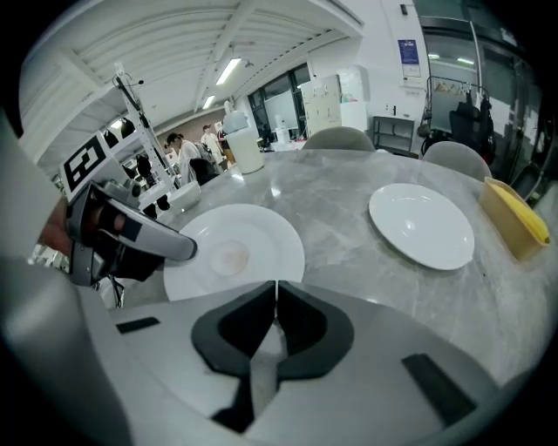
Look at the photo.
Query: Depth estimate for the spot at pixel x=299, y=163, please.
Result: 36.3 cm.
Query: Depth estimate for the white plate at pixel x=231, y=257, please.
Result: 14.7 cm.
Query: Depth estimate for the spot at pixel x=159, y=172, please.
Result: 69.4 cm.
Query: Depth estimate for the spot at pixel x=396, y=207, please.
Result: 14.7 cm.
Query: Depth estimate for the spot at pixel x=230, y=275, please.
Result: 13.8 cm.
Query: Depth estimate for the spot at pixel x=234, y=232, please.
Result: 16.2 cm.
